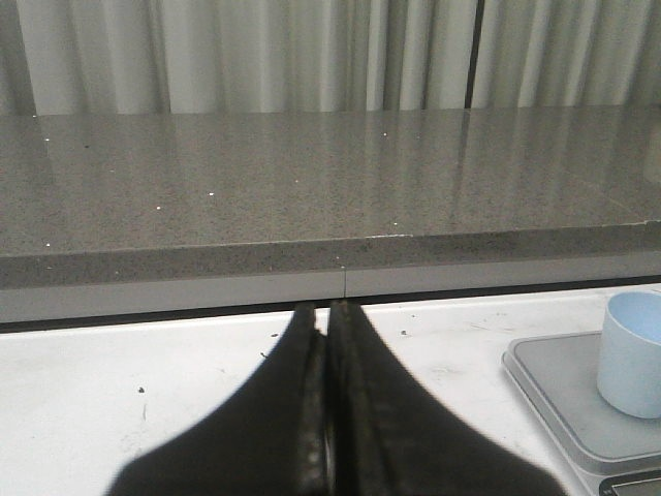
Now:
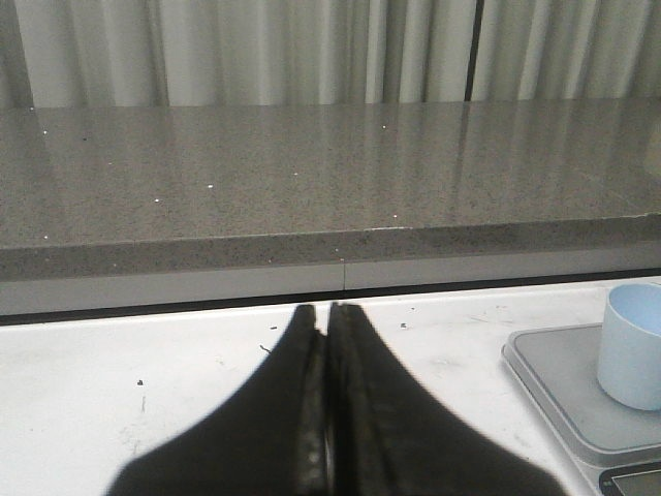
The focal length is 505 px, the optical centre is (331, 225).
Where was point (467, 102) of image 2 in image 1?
[467, 110]
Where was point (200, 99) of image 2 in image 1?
[202, 106]
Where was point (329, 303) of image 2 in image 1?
[330, 306]
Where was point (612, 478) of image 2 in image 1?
[613, 487]
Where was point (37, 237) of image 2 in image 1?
[39, 244]
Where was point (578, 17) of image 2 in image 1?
[578, 24]
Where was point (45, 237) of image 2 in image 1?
[48, 244]
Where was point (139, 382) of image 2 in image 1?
[141, 390]
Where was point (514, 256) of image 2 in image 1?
[515, 264]
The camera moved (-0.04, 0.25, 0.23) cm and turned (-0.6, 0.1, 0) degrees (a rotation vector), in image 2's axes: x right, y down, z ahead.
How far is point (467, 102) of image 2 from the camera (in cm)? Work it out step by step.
In image 1: (467, 110)
Lens distortion: small
Corrected for the turn = (467, 110) rotated by (0.6, -0.1, 0) degrees = (466, 104)
Disparity in y = 104 - 102 = 2 px, too small to triangulate
Depth by eye: about 117.2 cm
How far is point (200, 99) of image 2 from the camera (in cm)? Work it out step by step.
In image 1: (202, 106)
Lens distortion: small
Corrected for the turn = (202, 106) rotated by (0.6, -0.1, 0) degrees = (201, 100)
Disparity in x = 201 - 200 = 1 px, too small to triangulate
Depth by eye: about 113.0 cm
